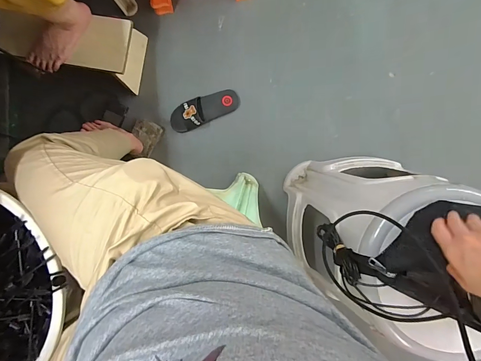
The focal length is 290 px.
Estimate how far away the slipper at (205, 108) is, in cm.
94.7
